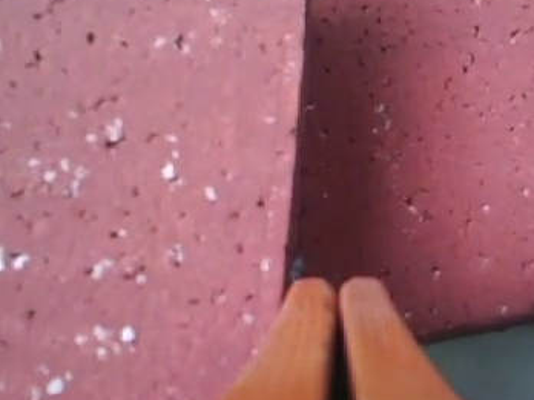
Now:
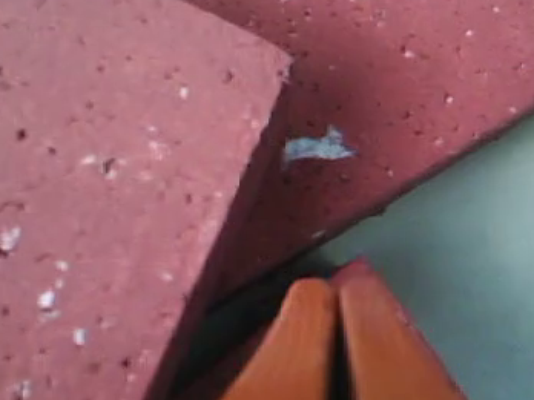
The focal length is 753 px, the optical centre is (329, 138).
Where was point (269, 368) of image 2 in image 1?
on the gripper
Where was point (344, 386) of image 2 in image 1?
on the gripper
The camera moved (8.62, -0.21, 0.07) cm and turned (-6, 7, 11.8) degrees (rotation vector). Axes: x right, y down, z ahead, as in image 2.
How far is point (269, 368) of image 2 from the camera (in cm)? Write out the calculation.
Same point in image 1: it moves with the camera, so can't triangulate
Depth ≈ 8.8 cm
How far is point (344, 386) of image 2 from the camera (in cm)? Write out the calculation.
Same point in image 1: it moves with the camera, so can't triangulate
Depth ≈ 9.9 cm
